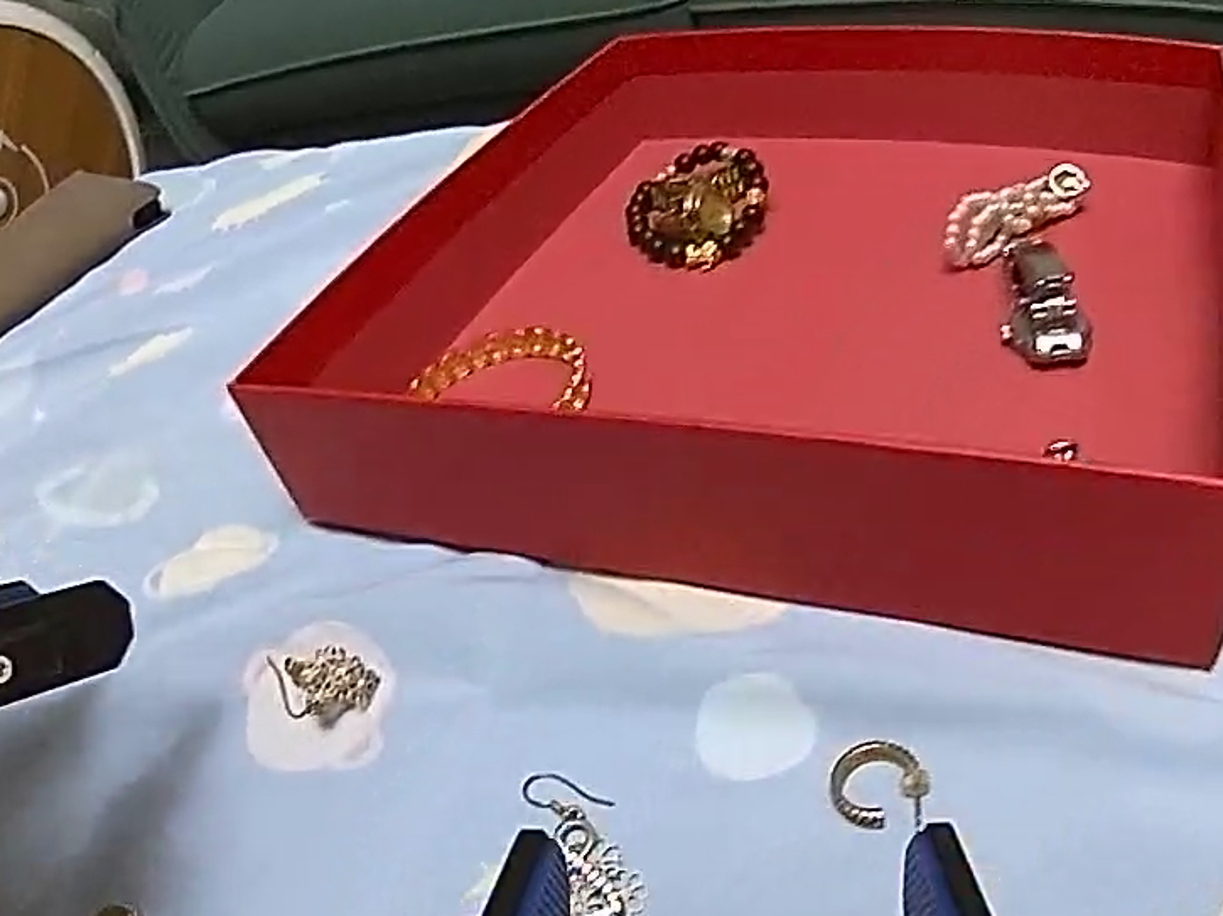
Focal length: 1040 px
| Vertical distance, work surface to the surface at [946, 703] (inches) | 0 |
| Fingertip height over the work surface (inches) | 2 |
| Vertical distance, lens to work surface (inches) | 7 |
